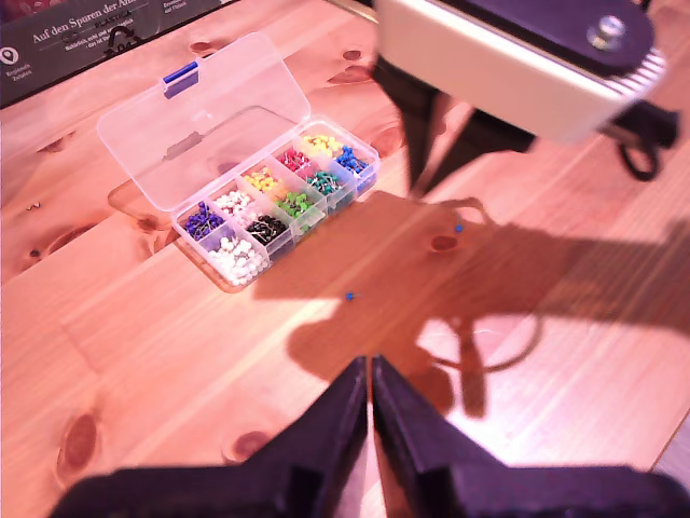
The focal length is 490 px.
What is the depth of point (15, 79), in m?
0.372
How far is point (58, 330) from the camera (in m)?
0.275
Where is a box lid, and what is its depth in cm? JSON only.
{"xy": [211, 118], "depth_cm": 35.3}
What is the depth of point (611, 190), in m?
0.319
